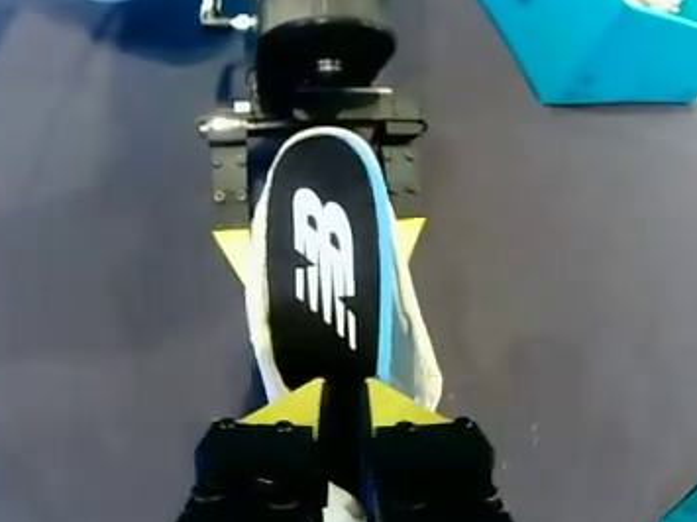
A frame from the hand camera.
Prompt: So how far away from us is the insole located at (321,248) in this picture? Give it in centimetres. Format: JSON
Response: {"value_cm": 15.1}

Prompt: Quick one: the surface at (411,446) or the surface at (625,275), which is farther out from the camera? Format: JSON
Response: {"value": "surface at (625,275)"}

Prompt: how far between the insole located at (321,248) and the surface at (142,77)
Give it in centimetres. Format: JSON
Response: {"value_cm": 26.0}

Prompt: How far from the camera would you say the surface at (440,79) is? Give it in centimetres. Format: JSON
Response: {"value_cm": 32.4}

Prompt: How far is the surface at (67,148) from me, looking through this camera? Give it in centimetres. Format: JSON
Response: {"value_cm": 26.7}

